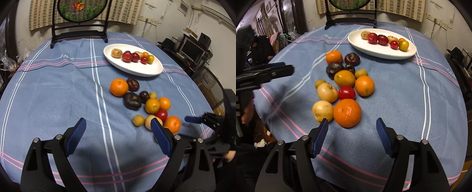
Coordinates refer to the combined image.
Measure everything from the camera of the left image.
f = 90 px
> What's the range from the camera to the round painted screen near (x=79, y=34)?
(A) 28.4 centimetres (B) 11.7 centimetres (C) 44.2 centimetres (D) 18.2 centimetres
C
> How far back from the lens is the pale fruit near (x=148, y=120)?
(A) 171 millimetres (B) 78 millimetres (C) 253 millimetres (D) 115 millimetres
A
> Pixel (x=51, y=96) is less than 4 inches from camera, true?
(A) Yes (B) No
B
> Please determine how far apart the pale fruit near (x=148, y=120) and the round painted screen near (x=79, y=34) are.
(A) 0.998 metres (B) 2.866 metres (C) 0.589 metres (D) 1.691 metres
C
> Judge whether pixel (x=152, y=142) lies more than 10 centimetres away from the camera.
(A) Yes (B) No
A
